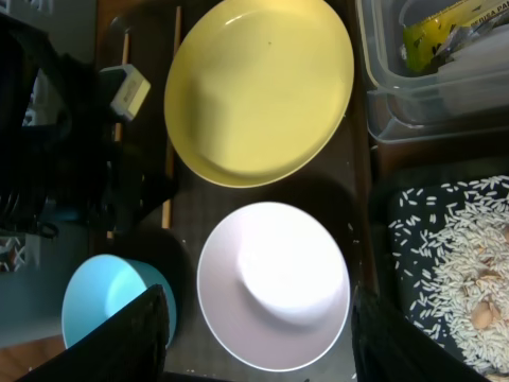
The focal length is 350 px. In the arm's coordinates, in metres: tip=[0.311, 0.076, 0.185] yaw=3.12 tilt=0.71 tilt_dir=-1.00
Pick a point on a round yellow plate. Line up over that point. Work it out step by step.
Round yellow plate: at (260, 81)
Where the gripper would land: (364, 266)
Gap right in the picture ≈ -0.087 m
Gap up in the picture ≈ 0.166 m
Picture right, in the arm's axes = (cos(yaw), sin(yaw)) = (cos(3.12), sin(3.12)) = (-1.000, 0.022)
Picture up, in the arm's axes = (-sin(yaw), cos(yaw)) = (-0.022, -1.000)
Move = gap right · picture right + gap up · picture up = -0.087 · (-1.000, 0.022) + 0.166 · (-0.022, -1.000) = (0.083, -0.168) m
Target = tip + move = (0.311, 0.076) + (0.083, -0.168) = (0.394, -0.092) m
Length of the move = √(0.083² + (-0.168)²) = 0.187 m
Lined up before moving (within 0.02 m)? 0.187 ≥ 0.02, so no
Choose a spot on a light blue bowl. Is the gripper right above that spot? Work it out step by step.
Light blue bowl: at (111, 279)
Where the gripper would land: (364, 266)
Gap right in the picture ≈ -0.251 m
Gap up in the picture ≈ -0.022 m
Picture right, in the arm's axes = (cos(yaw), sin(yaw)) = (cos(3.12), sin(3.12)) = (-1.000, 0.022)
Picture up, in the arm's axes = (-sin(yaw), cos(yaw)) = (-0.022, -1.000)
Move = gap right · picture right + gap up · picture up = -0.251 · (-1.000, 0.022) + (-0.022) · (-0.022, -1.000) = (0.251, 0.016) m
Target = tip + move = (0.311, 0.076) + (0.251, 0.016) = (0.562, 0.092) m
Length of the move = √(0.251² + 0.016²) = 0.252 m
Lined up (within 0.02 m)? 0.252 ≥ 0.02, so no
